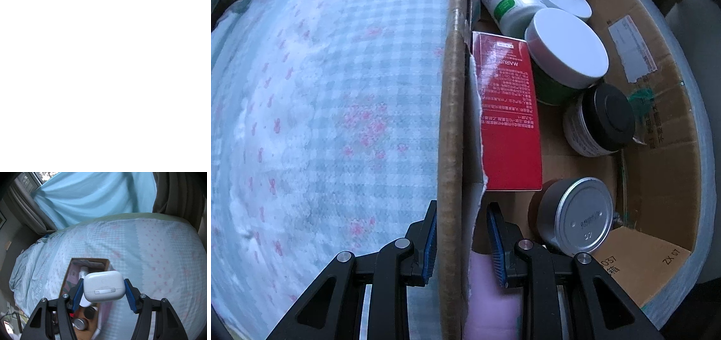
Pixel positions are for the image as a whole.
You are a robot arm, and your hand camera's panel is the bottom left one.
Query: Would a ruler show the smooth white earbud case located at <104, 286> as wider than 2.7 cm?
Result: Yes.
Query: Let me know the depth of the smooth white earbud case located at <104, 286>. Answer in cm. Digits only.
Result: 9.5
